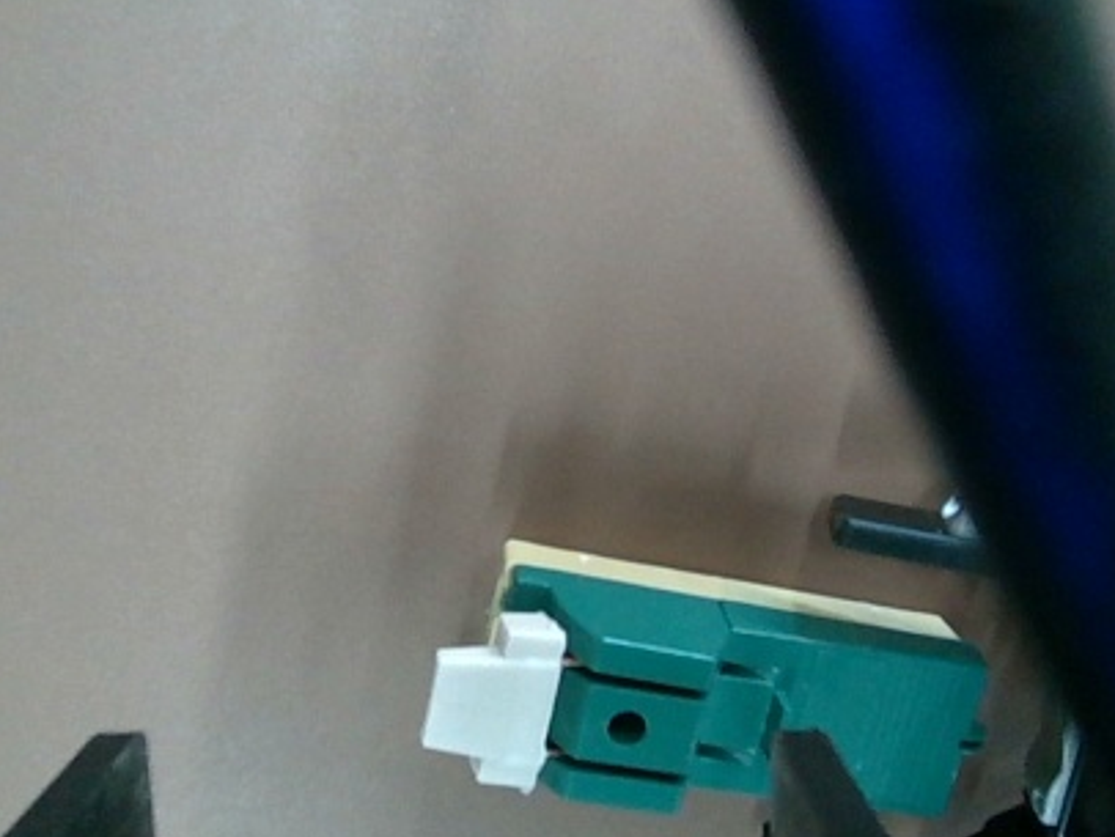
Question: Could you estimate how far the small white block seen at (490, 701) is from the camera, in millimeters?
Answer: Somewhere near 228 millimeters.

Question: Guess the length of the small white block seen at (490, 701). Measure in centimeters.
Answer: It's 4 centimeters long.

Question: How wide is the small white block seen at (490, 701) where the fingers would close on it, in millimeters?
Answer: About 25 millimeters.

